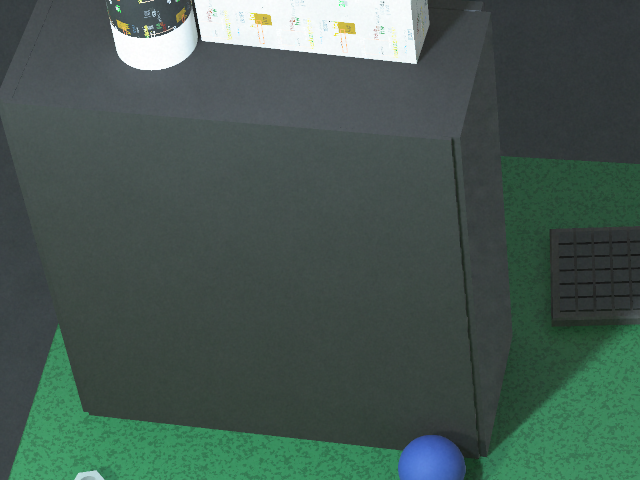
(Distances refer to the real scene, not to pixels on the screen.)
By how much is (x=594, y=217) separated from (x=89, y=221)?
0.63 m

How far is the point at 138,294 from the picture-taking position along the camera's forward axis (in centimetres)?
236.0

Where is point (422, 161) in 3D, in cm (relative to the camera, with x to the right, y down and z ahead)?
(9.0, -6.9, 213.1)

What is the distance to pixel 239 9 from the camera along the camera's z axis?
217.7 cm

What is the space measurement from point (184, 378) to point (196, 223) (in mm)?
243

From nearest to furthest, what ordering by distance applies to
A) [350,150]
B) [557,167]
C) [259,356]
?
[350,150] → [259,356] → [557,167]

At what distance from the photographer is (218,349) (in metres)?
2.40

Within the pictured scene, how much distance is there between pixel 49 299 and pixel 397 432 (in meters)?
1.25

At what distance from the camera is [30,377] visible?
3.49 meters

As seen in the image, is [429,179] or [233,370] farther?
[233,370]

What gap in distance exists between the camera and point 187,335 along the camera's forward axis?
239.3 cm

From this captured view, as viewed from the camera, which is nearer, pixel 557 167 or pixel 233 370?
pixel 233 370

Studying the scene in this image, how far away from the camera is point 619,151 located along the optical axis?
144.62 inches

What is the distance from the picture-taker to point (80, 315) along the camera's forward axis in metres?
2.41

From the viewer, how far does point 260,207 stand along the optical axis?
2224 millimetres

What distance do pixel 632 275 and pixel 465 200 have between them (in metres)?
0.45

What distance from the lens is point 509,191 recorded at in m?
2.69

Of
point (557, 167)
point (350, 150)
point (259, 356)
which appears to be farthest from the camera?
point (557, 167)

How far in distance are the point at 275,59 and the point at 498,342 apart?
1.411 feet

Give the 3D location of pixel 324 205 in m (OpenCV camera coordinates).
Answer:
(0.004, -0.031, 2.203)

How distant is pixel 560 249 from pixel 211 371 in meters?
0.42

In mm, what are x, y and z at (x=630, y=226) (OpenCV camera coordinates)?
(335, -15, 2613)
